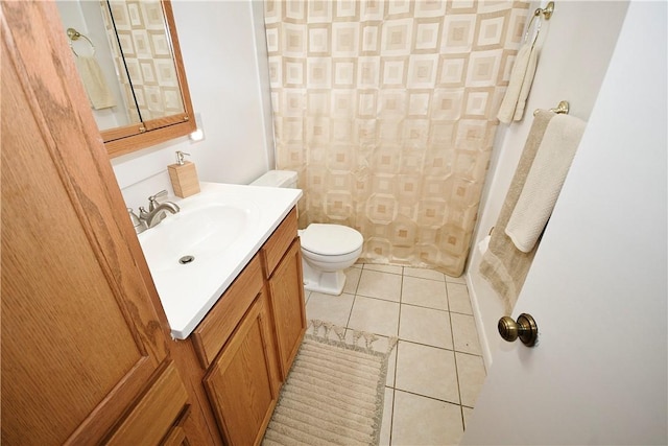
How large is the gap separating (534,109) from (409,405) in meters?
1.48

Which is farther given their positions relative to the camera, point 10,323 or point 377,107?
point 377,107

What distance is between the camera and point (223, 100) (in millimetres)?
1497

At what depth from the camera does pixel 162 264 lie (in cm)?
92

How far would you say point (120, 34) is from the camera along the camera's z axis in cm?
97

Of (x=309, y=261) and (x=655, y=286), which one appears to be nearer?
(x=655, y=286)

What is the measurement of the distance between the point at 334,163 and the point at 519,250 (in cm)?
127

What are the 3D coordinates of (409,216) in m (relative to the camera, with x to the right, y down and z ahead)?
(0.54, -0.04, 2.03)

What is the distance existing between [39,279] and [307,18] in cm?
183

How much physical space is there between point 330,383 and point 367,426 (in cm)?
25

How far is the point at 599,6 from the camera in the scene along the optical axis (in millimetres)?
907

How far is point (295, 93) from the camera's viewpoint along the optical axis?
6.00 ft

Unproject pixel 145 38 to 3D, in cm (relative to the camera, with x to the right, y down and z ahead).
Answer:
(-71, -69, 106)

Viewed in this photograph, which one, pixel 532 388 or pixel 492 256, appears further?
pixel 492 256

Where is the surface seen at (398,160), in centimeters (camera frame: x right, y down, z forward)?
(42, -41, 187)

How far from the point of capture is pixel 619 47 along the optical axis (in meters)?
0.40

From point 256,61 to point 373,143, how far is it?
0.88 meters

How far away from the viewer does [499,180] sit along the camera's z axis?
1638 millimetres

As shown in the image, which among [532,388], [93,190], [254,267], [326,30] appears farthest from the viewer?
[326,30]

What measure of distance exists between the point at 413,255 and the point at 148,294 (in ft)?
6.40

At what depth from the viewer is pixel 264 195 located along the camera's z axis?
1.19 metres

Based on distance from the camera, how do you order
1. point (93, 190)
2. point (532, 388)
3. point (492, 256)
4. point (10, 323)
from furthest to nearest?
point (492, 256) > point (532, 388) > point (93, 190) > point (10, 323)

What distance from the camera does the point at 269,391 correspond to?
1.13 m
